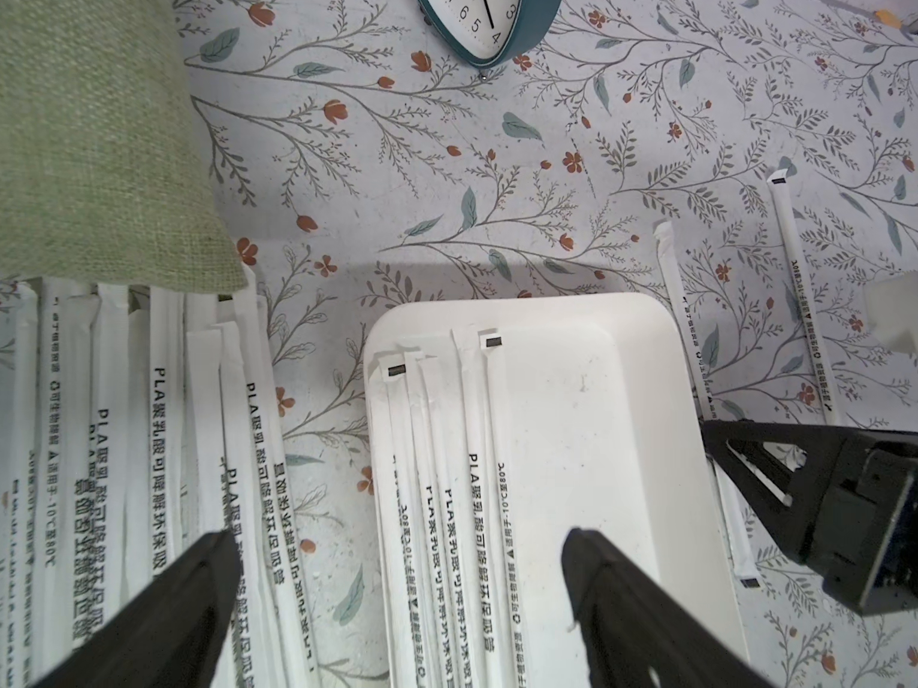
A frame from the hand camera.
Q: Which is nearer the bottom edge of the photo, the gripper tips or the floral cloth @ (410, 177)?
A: The gripper tips are closer to the bottom edge than the floral cloth @ (410, 177).
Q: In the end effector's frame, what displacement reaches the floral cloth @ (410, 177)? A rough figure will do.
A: Shift 0 centimetres to the left, 5 centimetres up and 20 centimetres forward.
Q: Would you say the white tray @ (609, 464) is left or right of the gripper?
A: The white tray? right.
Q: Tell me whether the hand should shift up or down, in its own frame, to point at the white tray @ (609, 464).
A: In gripper coordinates, the vertical direction toward the white tray @ (609, 464) is down.
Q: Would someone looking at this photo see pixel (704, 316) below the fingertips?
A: No.
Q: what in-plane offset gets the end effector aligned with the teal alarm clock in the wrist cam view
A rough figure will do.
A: Move 5 centimetres to the right and 14 centimetres up.
